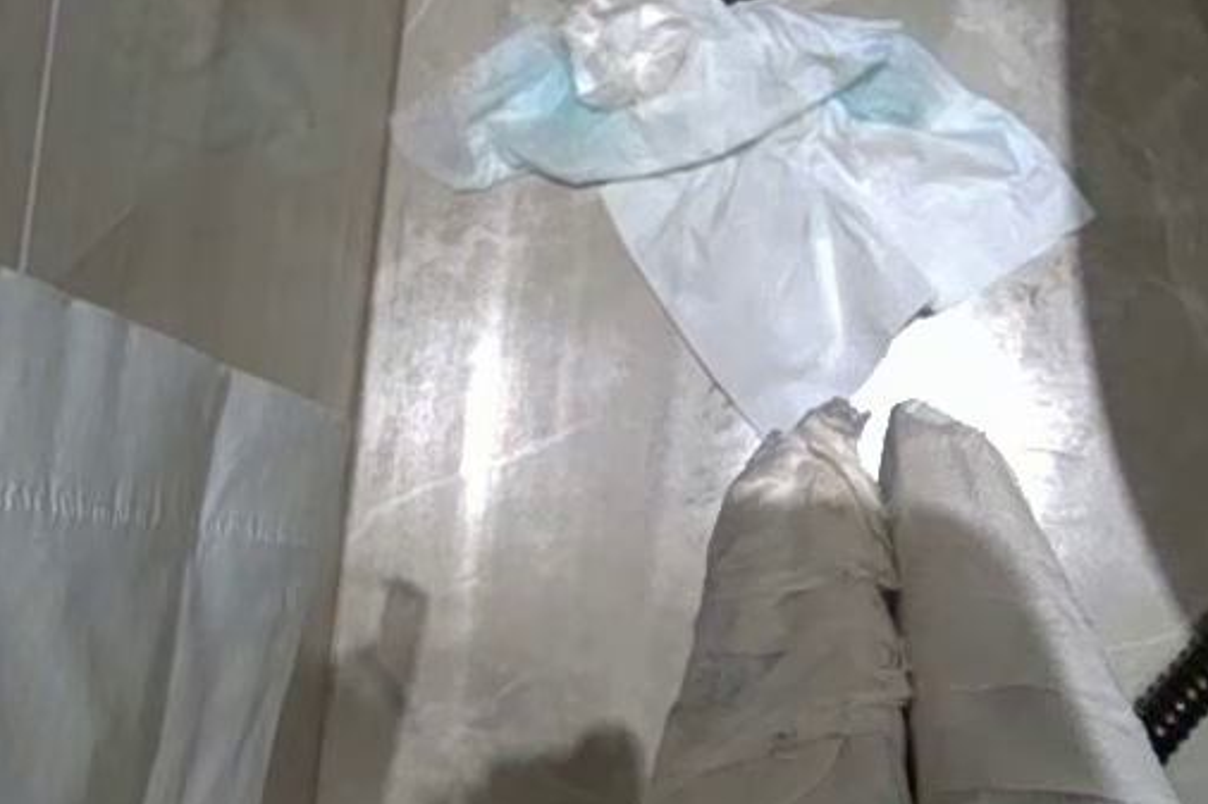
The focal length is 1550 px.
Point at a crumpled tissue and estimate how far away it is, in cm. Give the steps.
Pixel: (748, 151)
Edges: (649, 287), (857, 17)
Size in the image = √((857 - 649)² + (287 - 17)²) = 341 px
Actual size ≈ 14.0 cm
Distance = focal length × actual size / size in the image = 1550 × 14.0 / 341 = 63.6 cm
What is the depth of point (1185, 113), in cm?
64.6
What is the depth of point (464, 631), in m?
0.627
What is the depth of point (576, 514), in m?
0.632
